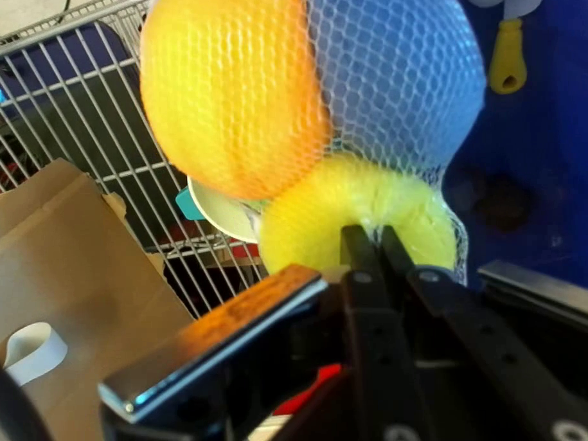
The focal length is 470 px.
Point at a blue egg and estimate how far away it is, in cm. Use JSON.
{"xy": [400, 69], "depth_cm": 14.9}
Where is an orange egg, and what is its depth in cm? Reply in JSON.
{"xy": [231, 94], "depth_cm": 15.4}
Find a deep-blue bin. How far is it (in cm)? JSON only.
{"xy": [565, 152], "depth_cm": 37.0}
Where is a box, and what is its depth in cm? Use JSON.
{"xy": [29, 258], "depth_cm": 43.4}
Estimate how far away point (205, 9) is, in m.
0.153
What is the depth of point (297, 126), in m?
0.160
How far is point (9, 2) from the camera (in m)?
1.117
